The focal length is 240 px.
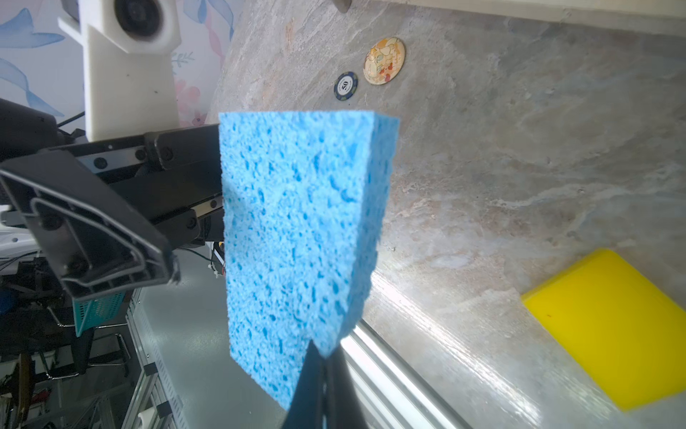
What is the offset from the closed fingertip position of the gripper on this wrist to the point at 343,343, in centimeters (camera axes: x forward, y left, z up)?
(23.7, -2.6, -11.6)

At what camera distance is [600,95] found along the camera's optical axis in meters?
0.207

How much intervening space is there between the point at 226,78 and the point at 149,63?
19.59 inches

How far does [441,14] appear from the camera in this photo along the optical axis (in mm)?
290

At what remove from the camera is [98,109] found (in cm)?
12.7

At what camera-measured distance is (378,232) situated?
0.078 metres

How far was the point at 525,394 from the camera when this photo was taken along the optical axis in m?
0.221

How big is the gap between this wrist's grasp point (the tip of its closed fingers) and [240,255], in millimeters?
50

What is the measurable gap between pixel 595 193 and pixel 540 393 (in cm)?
17.1

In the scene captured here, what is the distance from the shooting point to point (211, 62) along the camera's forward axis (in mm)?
597

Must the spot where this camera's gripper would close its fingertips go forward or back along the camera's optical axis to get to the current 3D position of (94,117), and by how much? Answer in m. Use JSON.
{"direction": "forward", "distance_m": 0.033}

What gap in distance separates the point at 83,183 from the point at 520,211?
0.316 meters

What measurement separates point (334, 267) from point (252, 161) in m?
0.049

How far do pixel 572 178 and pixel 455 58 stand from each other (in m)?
0.168

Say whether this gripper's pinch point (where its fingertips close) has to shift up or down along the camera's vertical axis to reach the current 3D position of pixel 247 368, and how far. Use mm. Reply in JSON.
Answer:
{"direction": "down", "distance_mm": 18}

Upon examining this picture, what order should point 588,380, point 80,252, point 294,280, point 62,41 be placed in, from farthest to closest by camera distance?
1. point 62,41
2. point 588,380
3. point 80,252
4. point 294,280

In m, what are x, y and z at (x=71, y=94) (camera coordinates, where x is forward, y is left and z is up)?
(0.461, 0.487, 0.218)

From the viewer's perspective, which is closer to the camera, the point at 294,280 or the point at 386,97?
the point at 294,280

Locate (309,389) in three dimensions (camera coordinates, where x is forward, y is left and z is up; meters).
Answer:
(0.067, 0.004, -0.046)

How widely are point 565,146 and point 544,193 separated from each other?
4.2 centimetres

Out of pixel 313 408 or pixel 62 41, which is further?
pixel 62 41

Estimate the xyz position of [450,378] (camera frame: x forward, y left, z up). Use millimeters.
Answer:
(255, -135, -163)

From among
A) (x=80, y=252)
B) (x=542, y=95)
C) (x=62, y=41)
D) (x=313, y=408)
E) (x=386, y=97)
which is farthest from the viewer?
(x=62, y=41)

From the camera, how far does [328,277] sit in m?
0.080

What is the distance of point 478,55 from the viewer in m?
0.264

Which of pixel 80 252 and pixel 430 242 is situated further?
pixel 430 242

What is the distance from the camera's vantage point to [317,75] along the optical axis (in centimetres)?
39.8
